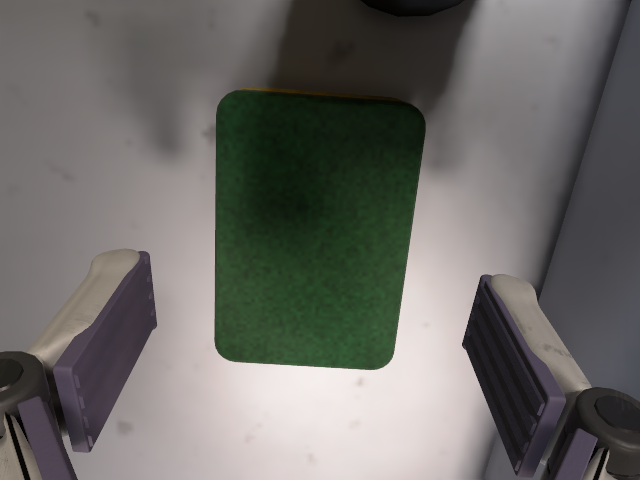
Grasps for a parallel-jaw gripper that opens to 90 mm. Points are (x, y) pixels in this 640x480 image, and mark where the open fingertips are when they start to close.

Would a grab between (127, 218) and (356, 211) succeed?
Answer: No

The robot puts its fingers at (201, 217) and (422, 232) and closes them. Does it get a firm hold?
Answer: Yes

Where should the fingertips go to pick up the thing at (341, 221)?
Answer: [[195, 214], [428, 230]]

